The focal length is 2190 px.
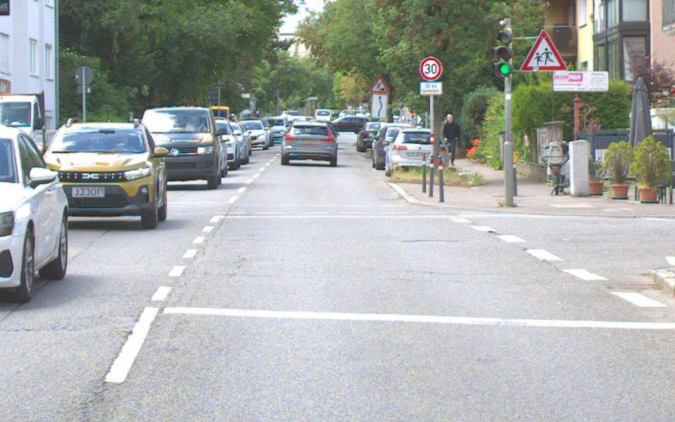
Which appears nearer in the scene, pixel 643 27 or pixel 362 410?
pixel 362 410

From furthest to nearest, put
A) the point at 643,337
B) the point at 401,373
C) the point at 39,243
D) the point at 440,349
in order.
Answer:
the point at 39,243, the point at 643,337, the point at 440,349, the point at 401,373

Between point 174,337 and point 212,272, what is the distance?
6484 millimetres

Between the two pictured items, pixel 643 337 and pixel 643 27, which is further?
pixel 643 27

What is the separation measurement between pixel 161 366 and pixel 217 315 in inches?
129

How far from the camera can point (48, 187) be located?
18484 mm

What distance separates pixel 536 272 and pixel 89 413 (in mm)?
12056

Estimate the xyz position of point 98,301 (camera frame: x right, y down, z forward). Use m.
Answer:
(-1.96, 0.74, 17.96)

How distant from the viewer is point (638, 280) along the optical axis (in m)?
21.8

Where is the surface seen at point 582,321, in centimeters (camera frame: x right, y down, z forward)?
(193, 87, 1731)

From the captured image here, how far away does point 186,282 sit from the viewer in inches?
799

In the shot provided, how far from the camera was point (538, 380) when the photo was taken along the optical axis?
1325cm

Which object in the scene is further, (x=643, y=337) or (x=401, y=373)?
(x=643, y=337)

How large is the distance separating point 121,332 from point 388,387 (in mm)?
3468

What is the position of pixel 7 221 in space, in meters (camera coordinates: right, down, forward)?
(-2.63, 0.08, 17.48)

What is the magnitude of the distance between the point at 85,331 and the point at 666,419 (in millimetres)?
5294

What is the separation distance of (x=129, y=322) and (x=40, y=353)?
2009 mm

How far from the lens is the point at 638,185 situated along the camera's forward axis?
43.3 meters

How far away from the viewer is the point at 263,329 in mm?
15919

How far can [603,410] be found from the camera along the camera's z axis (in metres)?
12.1

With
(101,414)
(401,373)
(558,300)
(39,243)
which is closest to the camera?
(101,414)

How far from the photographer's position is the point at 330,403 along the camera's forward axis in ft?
39.5

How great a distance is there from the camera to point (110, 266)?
73.6 feet
